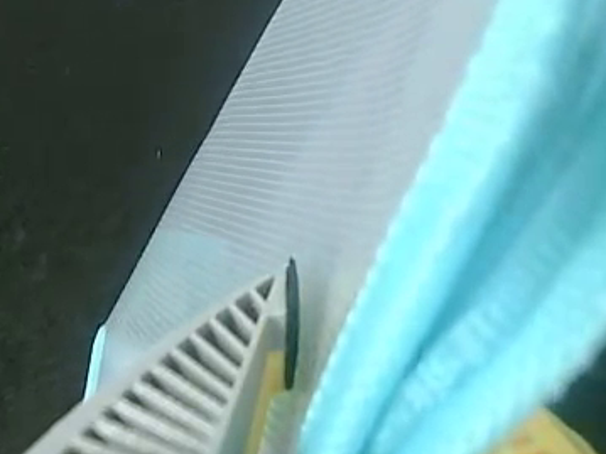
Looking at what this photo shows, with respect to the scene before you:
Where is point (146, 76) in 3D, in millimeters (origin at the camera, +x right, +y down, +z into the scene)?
(-72, -69, 354)

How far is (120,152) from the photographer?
33.3 cm

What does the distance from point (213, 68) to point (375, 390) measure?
26.9cm

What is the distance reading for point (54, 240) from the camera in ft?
1.039

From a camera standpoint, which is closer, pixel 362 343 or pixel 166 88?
pixel 362 343

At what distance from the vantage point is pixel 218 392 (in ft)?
0.325

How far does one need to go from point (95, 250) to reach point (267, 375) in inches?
8.38

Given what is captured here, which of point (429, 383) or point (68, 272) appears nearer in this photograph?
point (429, 383)

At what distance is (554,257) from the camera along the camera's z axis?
95 millimetres

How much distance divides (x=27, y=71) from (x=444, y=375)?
0.336 meters

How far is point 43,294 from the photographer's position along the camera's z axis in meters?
0.304

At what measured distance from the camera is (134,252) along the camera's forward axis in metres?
0.302

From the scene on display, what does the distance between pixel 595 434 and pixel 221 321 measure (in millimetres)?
146

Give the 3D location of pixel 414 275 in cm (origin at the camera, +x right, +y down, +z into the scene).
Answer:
(1.4, 0.6, 9.4)

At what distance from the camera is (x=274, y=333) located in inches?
4.52

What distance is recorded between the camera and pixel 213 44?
353 mm

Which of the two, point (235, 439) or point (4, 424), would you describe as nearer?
point (235, 439)

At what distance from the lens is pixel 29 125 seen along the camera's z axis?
1.177ft

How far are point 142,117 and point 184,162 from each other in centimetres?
3.7

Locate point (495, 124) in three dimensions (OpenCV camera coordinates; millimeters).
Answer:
(23, -12, 91)

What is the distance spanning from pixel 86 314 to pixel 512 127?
0.756ft
